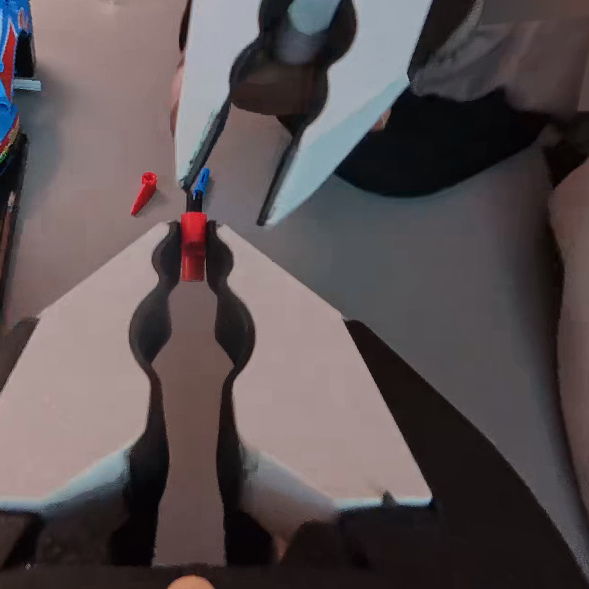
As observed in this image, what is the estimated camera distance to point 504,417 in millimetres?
228

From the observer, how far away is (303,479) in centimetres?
6.9

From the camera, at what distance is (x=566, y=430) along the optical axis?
0.23 m

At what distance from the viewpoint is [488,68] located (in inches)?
11.52

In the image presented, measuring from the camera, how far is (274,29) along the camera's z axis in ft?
0.62

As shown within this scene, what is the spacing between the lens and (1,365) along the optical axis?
7.6 cm

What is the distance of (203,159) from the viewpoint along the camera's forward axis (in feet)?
0.45

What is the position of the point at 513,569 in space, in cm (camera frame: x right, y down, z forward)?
(2.4, 3.2, 6.5)

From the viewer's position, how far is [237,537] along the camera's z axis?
16.4 cm

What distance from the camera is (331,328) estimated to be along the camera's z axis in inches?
3.82
